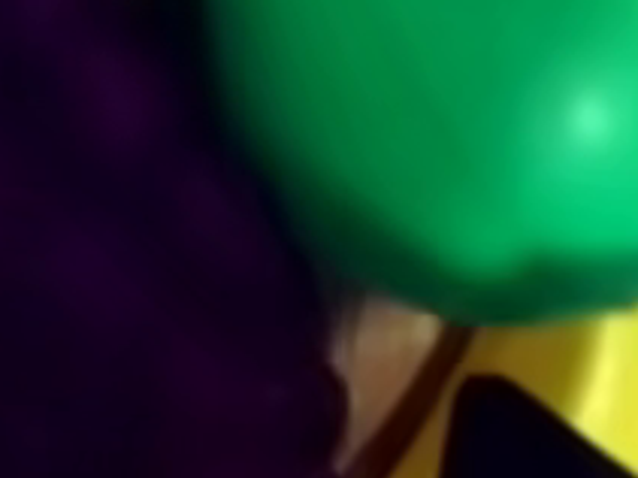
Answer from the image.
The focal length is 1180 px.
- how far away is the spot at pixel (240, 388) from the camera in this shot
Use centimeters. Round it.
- The depth is 11 cm.
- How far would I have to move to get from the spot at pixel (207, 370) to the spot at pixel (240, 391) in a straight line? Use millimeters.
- Looks like 4 mm.
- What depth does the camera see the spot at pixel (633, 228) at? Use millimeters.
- About 100 mm.
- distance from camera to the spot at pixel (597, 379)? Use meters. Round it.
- Roughly 0.15 m.
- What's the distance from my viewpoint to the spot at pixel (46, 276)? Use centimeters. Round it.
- Estimated at 10 cm.
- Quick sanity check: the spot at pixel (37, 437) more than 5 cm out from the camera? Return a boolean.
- True
